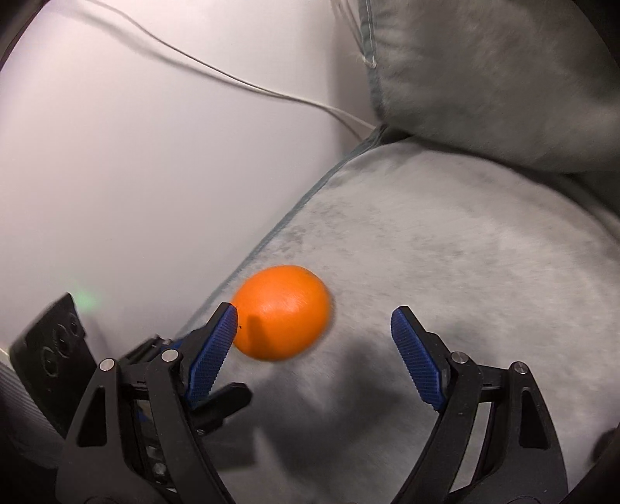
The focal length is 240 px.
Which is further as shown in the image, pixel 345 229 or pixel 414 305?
pixel 345 229

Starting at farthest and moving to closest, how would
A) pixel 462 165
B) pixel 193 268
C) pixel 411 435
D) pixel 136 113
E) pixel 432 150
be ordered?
pixel 193 268
pixel 432 150
pixel 462 165
pixel 136 113
pixel 411 435

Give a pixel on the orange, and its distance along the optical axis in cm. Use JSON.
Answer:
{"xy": [282, 312], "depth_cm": 13.4}

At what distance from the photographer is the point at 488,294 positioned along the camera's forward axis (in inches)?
4.67

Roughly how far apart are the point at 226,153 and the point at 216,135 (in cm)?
1.9

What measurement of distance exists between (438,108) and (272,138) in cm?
15.5

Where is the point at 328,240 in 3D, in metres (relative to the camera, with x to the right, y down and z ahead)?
(0.014, -0.004, 0.203)

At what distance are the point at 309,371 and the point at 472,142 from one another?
0.754ft

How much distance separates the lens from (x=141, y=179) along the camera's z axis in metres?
0.155

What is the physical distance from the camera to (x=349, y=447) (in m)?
0.104

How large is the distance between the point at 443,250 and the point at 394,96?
135 mm

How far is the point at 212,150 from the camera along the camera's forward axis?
18.2 centimetres

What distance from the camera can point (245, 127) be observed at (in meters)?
0.189

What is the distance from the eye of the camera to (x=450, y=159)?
0.187 m

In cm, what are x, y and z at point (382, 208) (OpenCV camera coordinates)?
(6.0, -3.1, 19.4)

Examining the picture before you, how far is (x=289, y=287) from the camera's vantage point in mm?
143

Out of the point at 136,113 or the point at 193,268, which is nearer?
the point at 136,113

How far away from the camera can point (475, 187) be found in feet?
0.527
